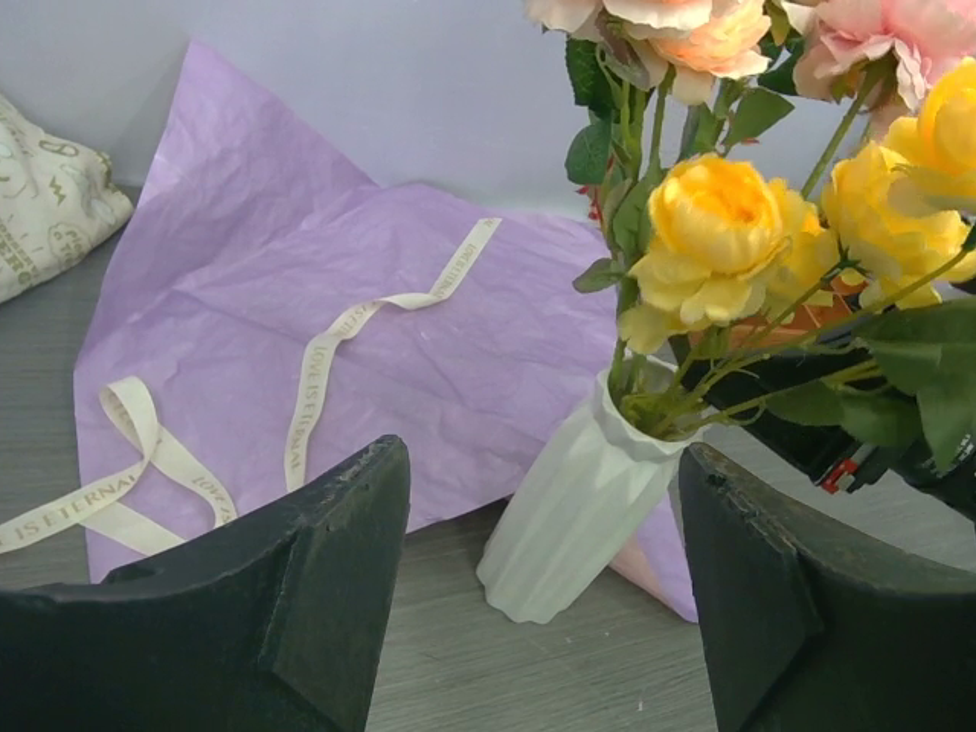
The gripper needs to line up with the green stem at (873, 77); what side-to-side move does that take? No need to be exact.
14 centimeters right
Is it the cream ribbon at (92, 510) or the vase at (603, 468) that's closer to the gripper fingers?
The vase
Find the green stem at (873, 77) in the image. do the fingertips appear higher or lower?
Lower
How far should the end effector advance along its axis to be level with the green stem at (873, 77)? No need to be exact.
18 centimeters
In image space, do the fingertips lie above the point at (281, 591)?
Yes
